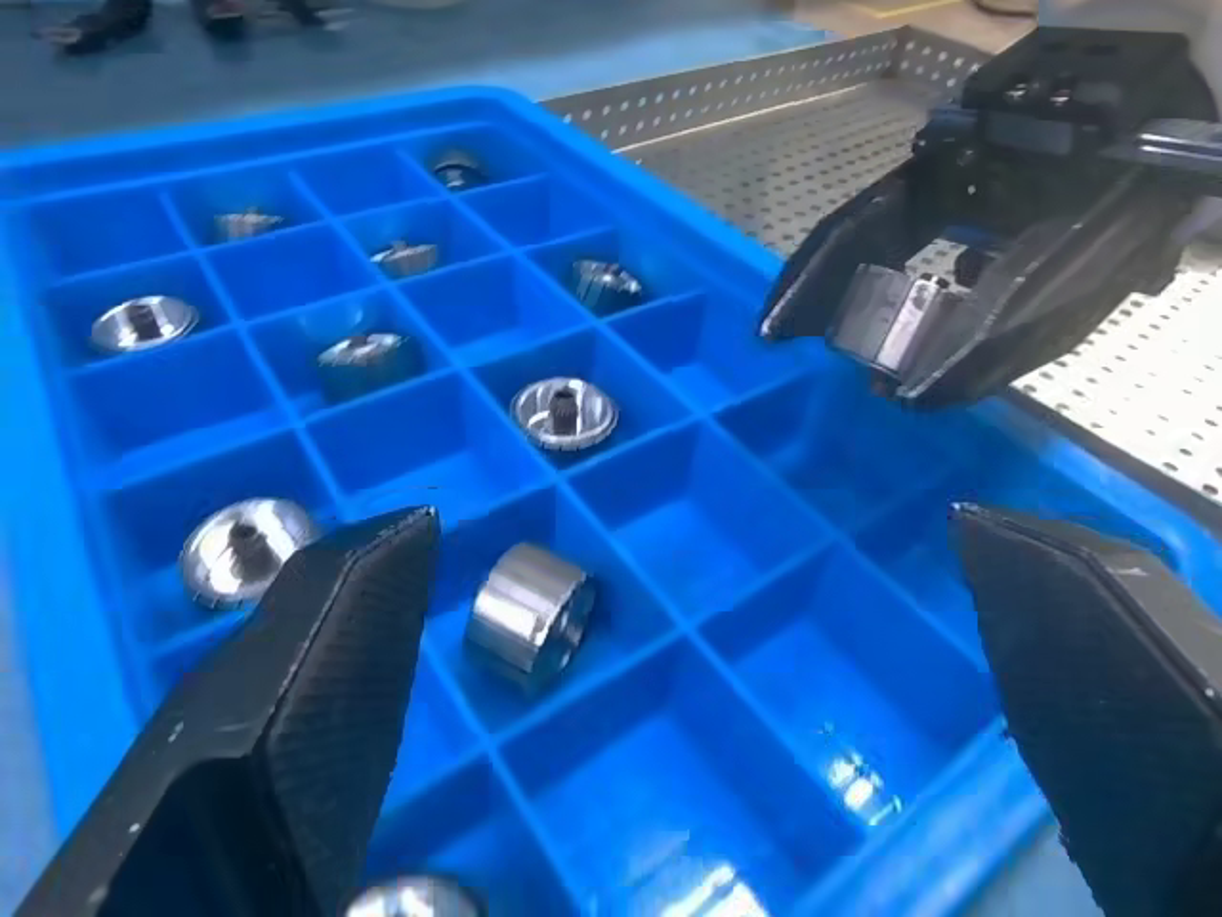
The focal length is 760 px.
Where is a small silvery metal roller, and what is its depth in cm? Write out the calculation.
Position in the image: (531, 606)
Endpoints: (497, 671), (563, 560)
Size in pixels = √((563 − 497)² + (671 − 560)²) = 129 px
Real size ≈ 3.3 cm
Distance from the camera = focal length × real size / size in pixels = 760 × 3.3 / 129 = 19.4 cm
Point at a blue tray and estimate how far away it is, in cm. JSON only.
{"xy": [770, 726], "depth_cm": 17.0}
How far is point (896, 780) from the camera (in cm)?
19.0
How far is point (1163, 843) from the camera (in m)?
0.065
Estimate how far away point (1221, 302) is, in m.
0.395
